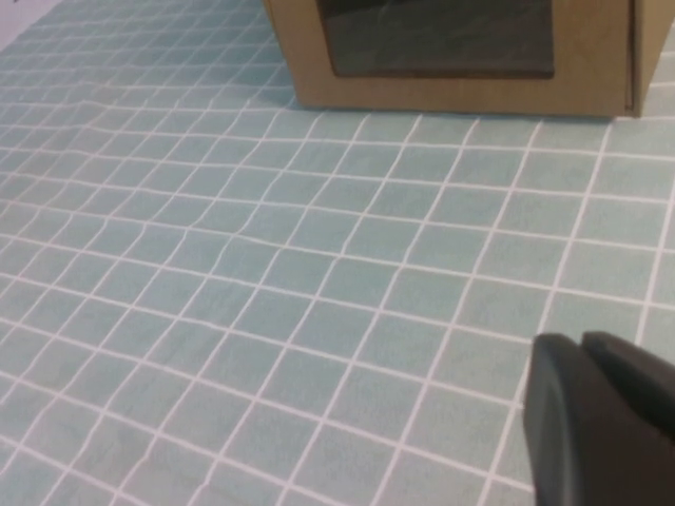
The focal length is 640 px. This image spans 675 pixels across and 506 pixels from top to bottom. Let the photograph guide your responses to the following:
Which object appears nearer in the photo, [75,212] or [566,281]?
[566,281]

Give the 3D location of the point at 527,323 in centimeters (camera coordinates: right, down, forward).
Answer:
(11.1, 3.5, 35.7)

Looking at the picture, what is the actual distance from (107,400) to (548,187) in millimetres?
323

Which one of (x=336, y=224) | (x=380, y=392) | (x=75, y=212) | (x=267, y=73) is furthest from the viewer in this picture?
(x=267, y=73)

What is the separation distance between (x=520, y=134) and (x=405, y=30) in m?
0.116

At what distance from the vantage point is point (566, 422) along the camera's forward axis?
0.227 ft

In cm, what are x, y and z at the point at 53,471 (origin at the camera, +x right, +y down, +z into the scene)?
(-16.9, 13.0, 39.4)

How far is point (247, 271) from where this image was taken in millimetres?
463

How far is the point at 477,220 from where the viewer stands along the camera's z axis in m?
0.424

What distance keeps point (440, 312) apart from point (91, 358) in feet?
0.815

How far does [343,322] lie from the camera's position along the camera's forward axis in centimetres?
40.1

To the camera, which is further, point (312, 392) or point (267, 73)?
point (267, 73)

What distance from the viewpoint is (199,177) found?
1.875ft

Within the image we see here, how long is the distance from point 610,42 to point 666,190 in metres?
0.100

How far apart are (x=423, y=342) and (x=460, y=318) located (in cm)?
2.6

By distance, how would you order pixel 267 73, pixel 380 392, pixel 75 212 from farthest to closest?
pixel 267 73 → pixel 75 212 → pixel 380 392

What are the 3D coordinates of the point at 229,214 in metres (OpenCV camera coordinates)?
(-0.081, -0.038, 0.519)

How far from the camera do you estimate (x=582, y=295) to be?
358 mm

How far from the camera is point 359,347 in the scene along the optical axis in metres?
0.383

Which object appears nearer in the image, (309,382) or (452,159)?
(309,382)

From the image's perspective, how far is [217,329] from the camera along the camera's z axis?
43.3cm

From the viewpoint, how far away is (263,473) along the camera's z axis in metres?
0.346

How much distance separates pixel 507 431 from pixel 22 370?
0.347 metres
